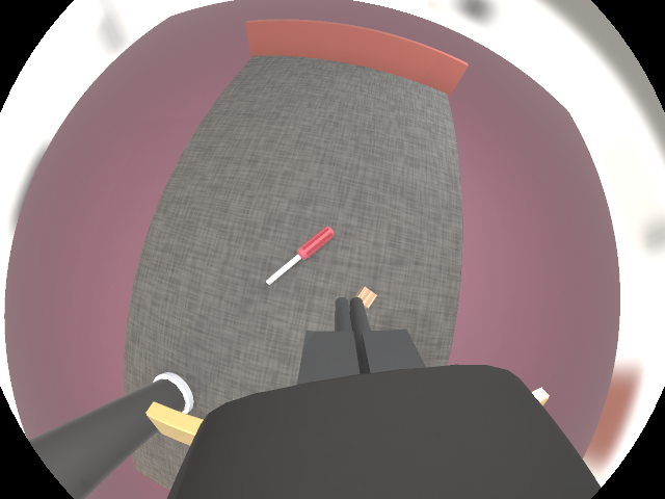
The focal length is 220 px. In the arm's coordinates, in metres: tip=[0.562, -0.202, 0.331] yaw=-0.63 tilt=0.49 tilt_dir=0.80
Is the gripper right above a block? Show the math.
Block: at (366, 296)
Spot straight below the gripper: (324, 305)
Offset right in the picture: about 0.064 m
Offset up in the picture: about 0.014 m
Picture right, in the arm's axes = (cos(yaw), sin(yaw)) = (cos(-0.63), sin(-0.63)) = (0.808, -0.589)
Picture up, in the arm's axes = (-sin(yaw), cos(yaw)) = (0.589, 0.808)
Move = offset right * picture right + offset up * picture up = 0.064 * (0.808, -0.589) + 0.014 * (0.589, 0.808) = (0.060, -0.026) m
New position = tip + move = (0.562, -0.202) + (0.060, -0.026) = (0.622, -0.228) m
Distance to move = sqrt(0.060^2 + (-0.026)^2) = 0.065 m
Lined up (within 0.02 m)? 0.065 >= 0.02, so no
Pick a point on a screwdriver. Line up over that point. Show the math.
Screwdriver: at (306, 251)
Spot straight below the gripper: (324, 305)
Offset right in the picture: about -0.032 m
Offset up in the picture: about 0.086 m
Picture right, in the arm's axes = (cos(yaw), sin(yaw)) = (cos(-0.63), sin(-0.63)) = (0.808, -0.589)
Picture up, in the arm's axes = (-sin(yaw), cos(yaw)) = (0.589, 0.808)
Move = offset right * picture right + offset up * picture up = -0.032 * (0.808, -0.589) + 0.086 * (0.589, 0.808) = (0.025, 0.088) m
New position = tip + move = (0.562, -0.202) + (0.025, 0.088) = (0.587, -0.114) m
Distance to move = sqrt(0.025^2 + 0.088^2) = 0.091 m
Lined up before the move (within 0.02 m)? 0.091 >= 0.02, so no
